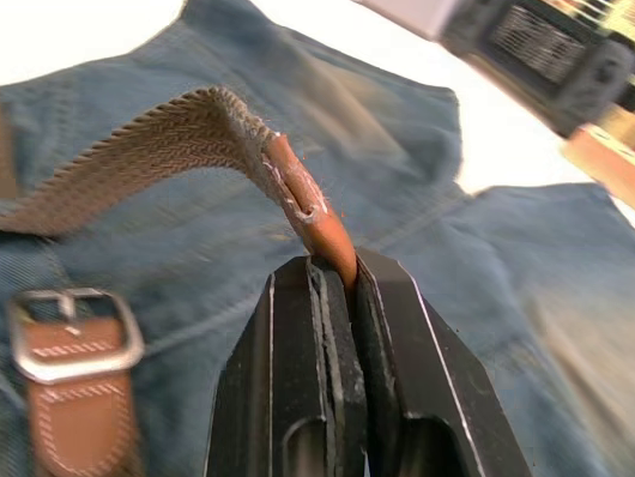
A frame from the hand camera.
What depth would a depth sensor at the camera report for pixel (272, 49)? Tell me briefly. Depth: 39.0 cm.
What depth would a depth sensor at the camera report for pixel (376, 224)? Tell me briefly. Depth: 30.2 cm.
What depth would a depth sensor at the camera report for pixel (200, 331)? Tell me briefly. Depth: 20.4 cm.
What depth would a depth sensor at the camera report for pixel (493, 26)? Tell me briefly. Depth: 60.1 cm.
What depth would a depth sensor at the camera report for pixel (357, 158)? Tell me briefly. Depth: 35.4 cm.
